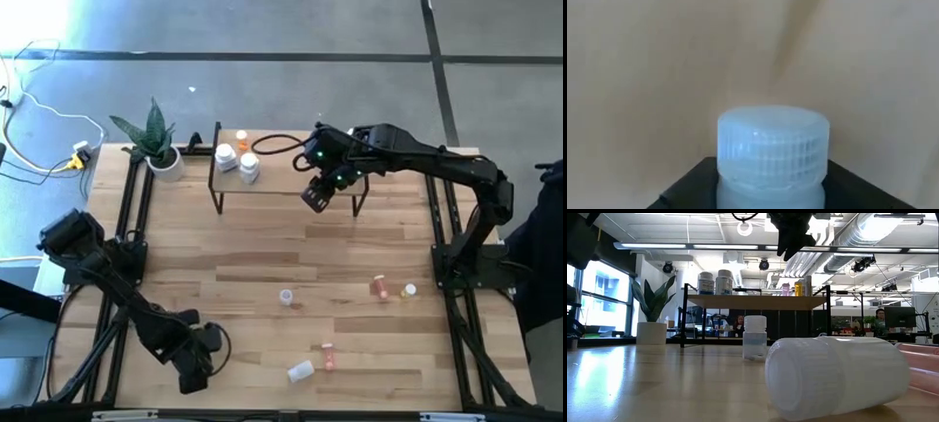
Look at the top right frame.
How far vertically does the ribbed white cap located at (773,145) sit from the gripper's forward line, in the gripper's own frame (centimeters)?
2.1 centimeters up relative to the gripper axis.
